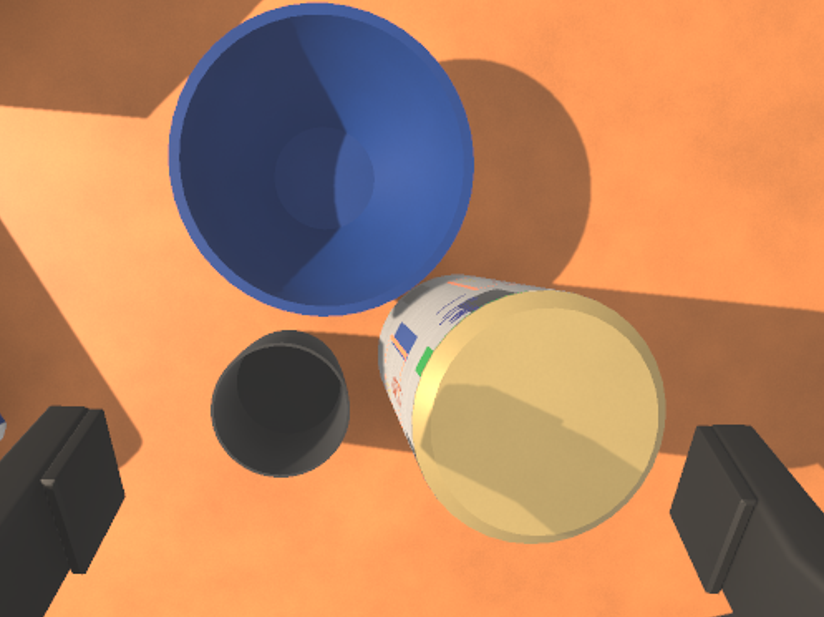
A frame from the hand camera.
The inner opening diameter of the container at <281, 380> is 45 mm.
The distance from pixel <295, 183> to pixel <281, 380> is 80 mm.
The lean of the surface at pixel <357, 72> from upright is 33°.
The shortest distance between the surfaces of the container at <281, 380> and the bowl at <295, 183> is 10 mm.
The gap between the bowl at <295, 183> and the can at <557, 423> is 5 mm.
